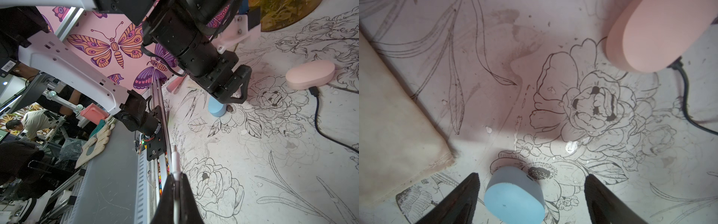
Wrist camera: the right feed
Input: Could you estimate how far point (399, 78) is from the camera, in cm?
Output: 10.6 centimetres
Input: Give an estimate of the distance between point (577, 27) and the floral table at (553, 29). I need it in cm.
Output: 1.8 centimetres
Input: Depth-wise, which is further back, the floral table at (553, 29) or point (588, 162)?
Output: point (588, 162)
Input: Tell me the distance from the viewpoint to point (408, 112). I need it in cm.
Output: 10.9 centimetres
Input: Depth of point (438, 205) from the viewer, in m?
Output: 0.067 metres
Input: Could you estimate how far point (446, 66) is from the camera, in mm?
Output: 103 millimetres
